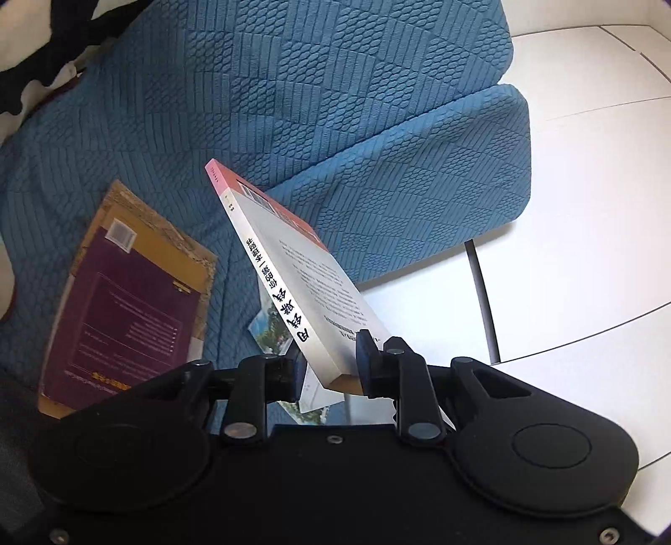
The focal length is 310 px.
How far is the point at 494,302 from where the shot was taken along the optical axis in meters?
0.68

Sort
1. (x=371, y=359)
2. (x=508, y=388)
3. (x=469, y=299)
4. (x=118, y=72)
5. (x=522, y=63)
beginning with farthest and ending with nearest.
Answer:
1. (x=522, y=63)
2. (x=469, y=299)
3. (x=118, y=72)
4. (x=371, y=359)
5. (x=508, y=388)

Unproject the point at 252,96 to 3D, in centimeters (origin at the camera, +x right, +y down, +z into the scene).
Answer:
(-11.2, -23.3, 37.9)

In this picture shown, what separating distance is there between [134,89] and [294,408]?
55.7 cm

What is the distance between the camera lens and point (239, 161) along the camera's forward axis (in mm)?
451

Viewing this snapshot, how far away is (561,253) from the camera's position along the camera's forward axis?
62.1 cm

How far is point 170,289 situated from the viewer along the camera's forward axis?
0.33m

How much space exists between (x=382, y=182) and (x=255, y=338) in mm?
324

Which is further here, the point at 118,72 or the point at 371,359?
the point at 118,72

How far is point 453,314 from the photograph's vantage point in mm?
725

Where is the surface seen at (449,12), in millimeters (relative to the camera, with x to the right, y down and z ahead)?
(156, -339, 294)

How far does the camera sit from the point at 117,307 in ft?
0.85

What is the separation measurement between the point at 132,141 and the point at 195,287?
22.1cm

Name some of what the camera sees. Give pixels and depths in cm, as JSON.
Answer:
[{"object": "blue quilted sofa", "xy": [335, 105], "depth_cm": 40.5}]

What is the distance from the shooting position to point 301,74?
36.3 cm

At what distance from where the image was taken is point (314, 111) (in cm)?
41.0

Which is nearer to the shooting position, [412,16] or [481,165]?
[412,16]

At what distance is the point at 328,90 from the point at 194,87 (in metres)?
0.19
